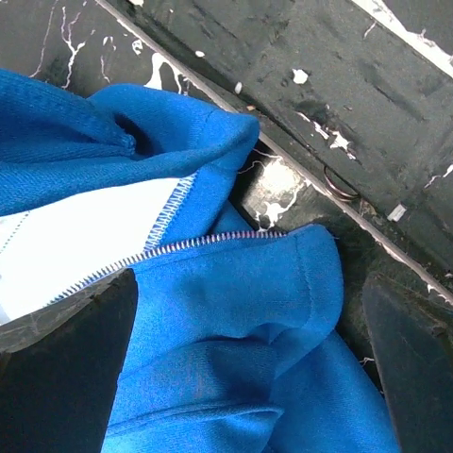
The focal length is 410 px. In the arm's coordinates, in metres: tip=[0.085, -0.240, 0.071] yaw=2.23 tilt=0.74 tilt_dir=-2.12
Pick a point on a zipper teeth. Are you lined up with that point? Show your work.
Zipper teeth: pixel (186, 244)
Where the gripper would land if lowered straight down: (271, 257)
Error right in the image ≈ -0.042 m
Error up in the image ≈ 0.001 m
Image right, in the arm's axes = (cos(yaw), sin(yaw)) = (cos(2.23), sin(2.23)) = (-0.612, 0.790)
Image up, in the arm's axes = (-sin(yaw), cos(yaw)) = (-0.790, -0.612)
Move = error right * image right + error up * image up = -0.042 * (-0.612, 0.790) + 0.001 * (-0.790, -0.612) = (0.025, -0.034) m
Goal = tip + move = (0.085, -0.240) + (0.025, -0.034) = (0.110, -0.274) m
Length of the move = sqrt(0.025^2 + (-0.034)^2) = 0.042 m
Lined up (within 0.02 m)? 0.042 >= 0.02, so no
